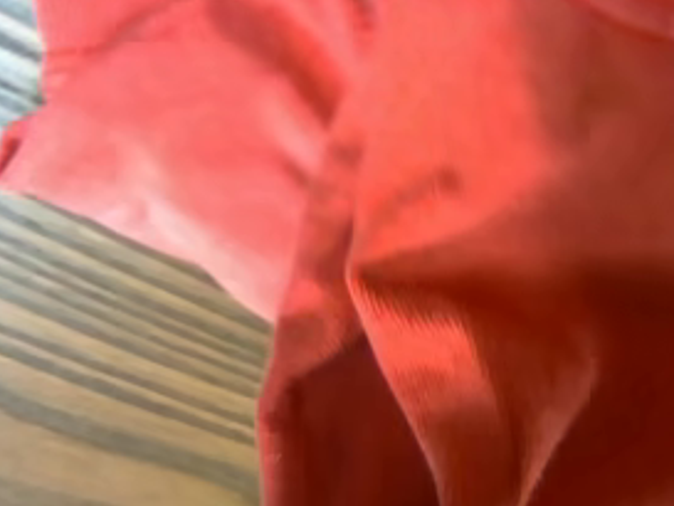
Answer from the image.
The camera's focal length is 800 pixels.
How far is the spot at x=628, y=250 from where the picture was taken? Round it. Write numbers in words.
Fifteen centimetres

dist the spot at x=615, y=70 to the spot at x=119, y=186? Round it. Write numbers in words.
Nine centimetres

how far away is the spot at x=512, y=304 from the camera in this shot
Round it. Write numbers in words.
Fourteen centimetres

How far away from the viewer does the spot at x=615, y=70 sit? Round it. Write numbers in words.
Fourteen centimetres

